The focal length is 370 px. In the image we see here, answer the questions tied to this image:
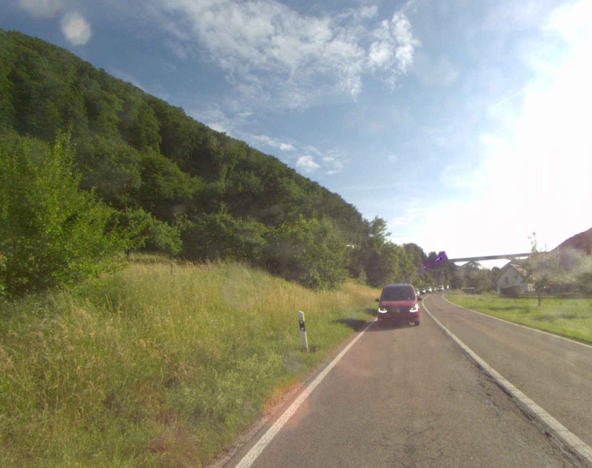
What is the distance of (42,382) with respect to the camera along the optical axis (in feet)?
17.0

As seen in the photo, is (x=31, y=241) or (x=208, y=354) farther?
(x=31, y=241)

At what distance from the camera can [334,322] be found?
15.2 meters

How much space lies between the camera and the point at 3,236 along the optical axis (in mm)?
8781

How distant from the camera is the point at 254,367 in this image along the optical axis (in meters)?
7.27

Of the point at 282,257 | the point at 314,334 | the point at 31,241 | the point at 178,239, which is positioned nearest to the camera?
the point at 31,241

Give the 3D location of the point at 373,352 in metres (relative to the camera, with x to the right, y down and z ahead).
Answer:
(2.04, 3.09, 9.35)

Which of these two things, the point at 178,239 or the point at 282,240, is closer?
the point at 282,240

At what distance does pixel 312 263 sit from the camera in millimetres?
27633

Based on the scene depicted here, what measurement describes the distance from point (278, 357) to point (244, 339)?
6.36ft

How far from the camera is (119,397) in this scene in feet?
16.4

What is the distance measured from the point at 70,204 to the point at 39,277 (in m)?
1.63

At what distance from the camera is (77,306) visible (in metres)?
8.62

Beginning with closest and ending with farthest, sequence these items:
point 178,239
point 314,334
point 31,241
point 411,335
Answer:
point 31,241 < point 314,334 < point 411,335 < point 178,239

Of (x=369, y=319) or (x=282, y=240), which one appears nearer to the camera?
(x=369, y=319)

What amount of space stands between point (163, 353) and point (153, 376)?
105 cm

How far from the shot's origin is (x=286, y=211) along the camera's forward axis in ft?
271

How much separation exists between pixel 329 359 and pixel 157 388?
12.9 ft

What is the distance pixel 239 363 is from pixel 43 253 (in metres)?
4.71

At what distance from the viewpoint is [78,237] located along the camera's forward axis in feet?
30.4

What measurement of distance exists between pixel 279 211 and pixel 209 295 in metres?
70.1

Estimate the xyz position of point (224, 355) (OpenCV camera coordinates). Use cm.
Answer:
(-152, 272, 869)

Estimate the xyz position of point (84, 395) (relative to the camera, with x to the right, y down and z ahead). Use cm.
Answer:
(-244, 195, 496)
